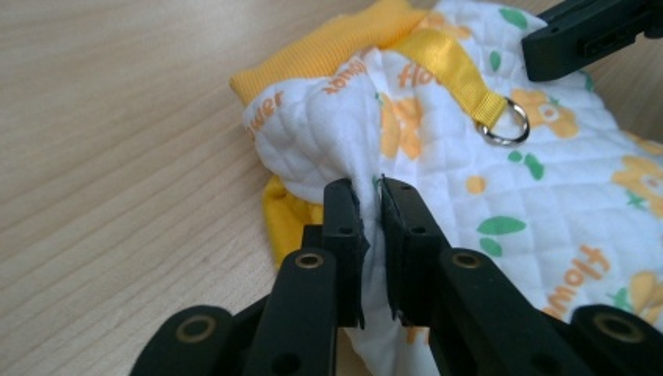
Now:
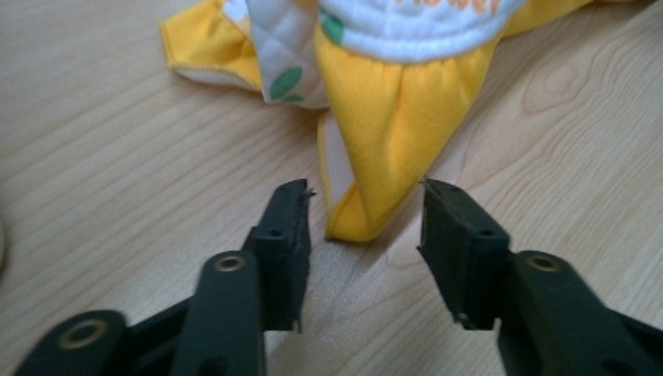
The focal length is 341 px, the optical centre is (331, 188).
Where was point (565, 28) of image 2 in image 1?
hidden
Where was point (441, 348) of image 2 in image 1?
out of view
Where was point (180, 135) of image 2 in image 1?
[47, 281]
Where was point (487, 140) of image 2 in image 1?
hidden
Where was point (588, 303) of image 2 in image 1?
on the gripper
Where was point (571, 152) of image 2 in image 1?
hidden
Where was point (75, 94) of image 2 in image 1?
out of view
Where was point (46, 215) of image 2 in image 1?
out of view
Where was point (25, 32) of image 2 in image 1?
out of view
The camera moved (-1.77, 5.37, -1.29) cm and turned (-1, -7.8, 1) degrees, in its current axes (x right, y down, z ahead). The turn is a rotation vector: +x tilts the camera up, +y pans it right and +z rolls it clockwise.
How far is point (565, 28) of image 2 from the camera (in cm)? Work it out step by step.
Match in image 1: hidden, so can't triangulate
Estimated depth ≈ 18.5 cm
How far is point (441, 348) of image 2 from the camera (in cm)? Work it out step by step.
Match in image 1: out of view, so can't triangulate
Estimated depth ≈ 11.0 cm
